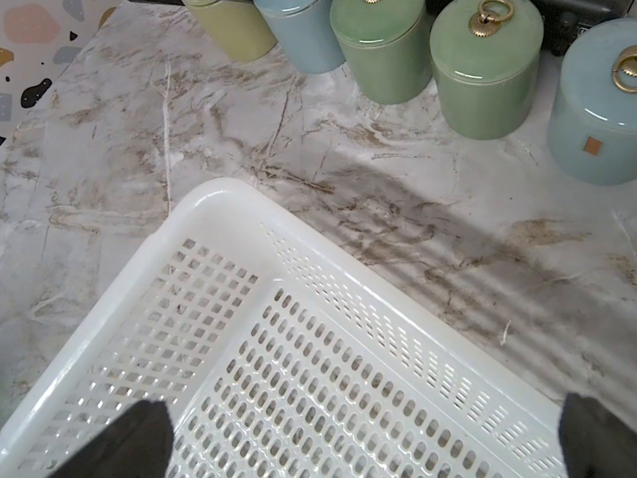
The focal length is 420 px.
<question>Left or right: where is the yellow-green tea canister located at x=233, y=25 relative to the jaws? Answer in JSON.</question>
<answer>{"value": "left"}</answer>
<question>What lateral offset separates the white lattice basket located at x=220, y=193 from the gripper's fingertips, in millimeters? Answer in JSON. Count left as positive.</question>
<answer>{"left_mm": 101}</answer>
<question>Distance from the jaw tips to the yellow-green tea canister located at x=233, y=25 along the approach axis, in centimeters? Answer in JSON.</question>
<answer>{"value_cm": 38.2}</answer>
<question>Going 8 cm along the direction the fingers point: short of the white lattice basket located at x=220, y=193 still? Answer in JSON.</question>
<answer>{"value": true}</answer>
